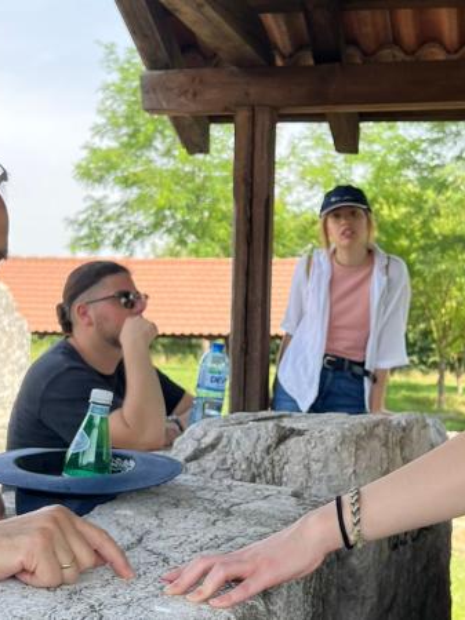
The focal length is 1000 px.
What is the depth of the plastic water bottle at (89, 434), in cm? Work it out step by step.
Opposite edges: (94, 388), (92, 476)
Real span ≈ 20.7 cm
Apparent span = √((94 − 92)² + (476 − 388)²) = 88 px
Distance from the camera = focal length × real span ÷ apparent span = 1000 × 20.7 ÷ 88 = 235.2 cm
